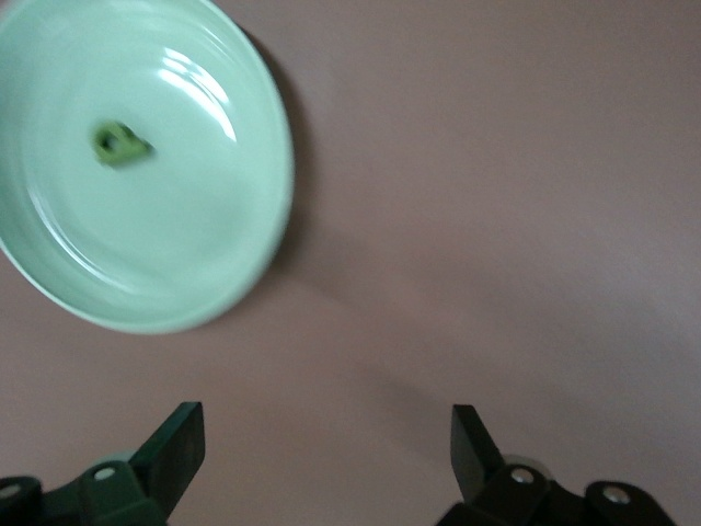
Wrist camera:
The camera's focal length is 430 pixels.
what depth is the green plate @ column 219, row 252 at
No need to be exact.
Roughly 0.26 meters.
Estimate depth: the spot at column 401, row 66. No need to be exact.
Roughly 0.23 meters.
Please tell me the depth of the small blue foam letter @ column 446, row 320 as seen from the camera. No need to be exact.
Not found.
